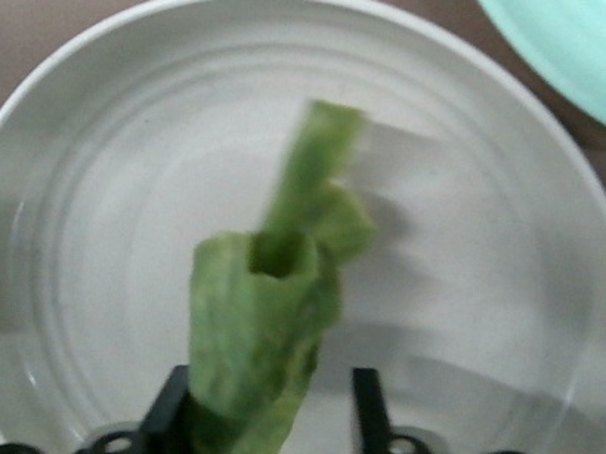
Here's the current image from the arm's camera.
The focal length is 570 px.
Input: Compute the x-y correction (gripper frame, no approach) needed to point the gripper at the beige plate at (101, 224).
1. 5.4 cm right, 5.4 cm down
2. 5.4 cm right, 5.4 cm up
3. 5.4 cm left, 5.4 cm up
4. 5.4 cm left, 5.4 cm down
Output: 3.
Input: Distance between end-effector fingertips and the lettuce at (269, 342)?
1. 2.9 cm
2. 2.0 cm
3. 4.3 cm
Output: 3.
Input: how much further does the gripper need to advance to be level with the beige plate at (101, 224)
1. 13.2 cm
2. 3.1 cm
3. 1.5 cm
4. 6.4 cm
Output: 3.
